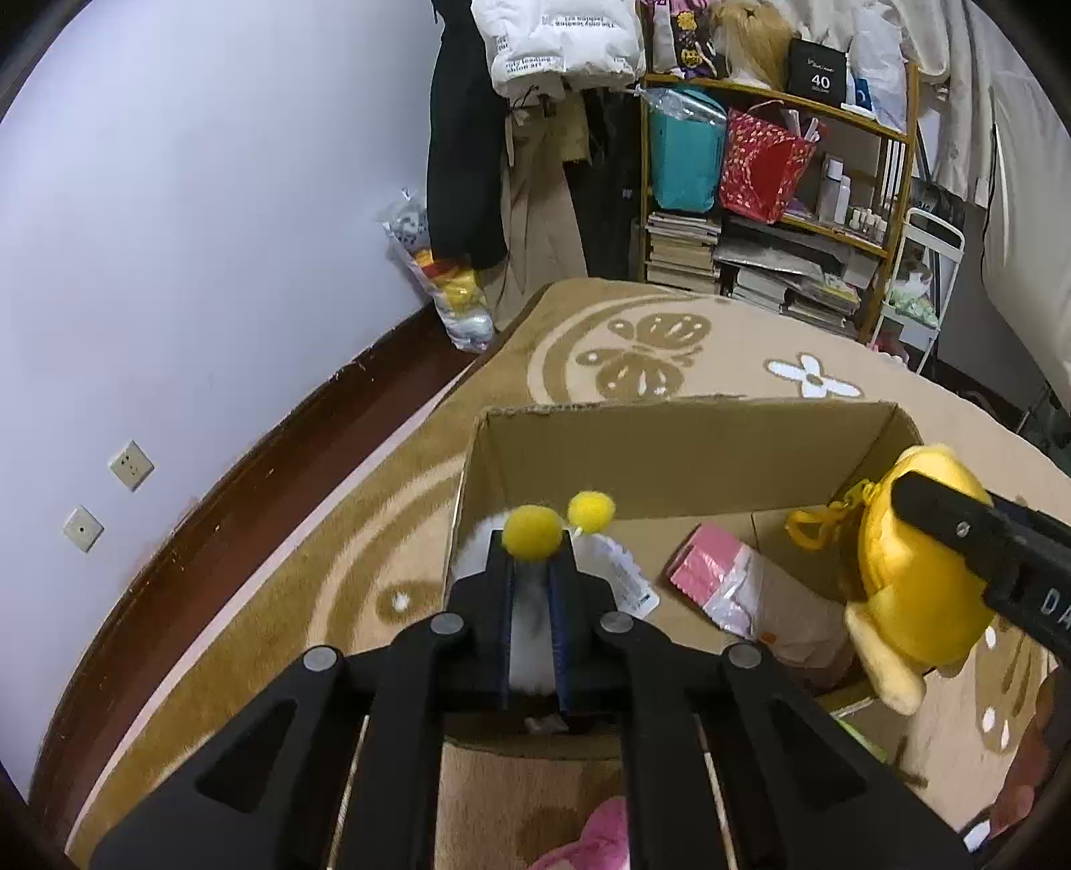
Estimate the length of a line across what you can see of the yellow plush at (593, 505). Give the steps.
True span: about 1.3 cm
Edges: (580, 529), (601, 492)
Span in pixels = sqrt((601 - 580)^2 + (529 - 492)^2) = 43 px
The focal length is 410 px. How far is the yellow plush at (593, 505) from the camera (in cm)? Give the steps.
Depth = focal length * true span / span in pixels = 410 * 1.3 / 43 = 12.4 cm
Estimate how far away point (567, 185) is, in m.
0.95
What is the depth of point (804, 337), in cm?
42.7
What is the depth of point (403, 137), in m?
0.88
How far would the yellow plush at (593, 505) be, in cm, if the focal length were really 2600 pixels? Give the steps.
Depth = focal length * true span / span in pixels = 2600 * 1.3 / 43 = 78.6 cm
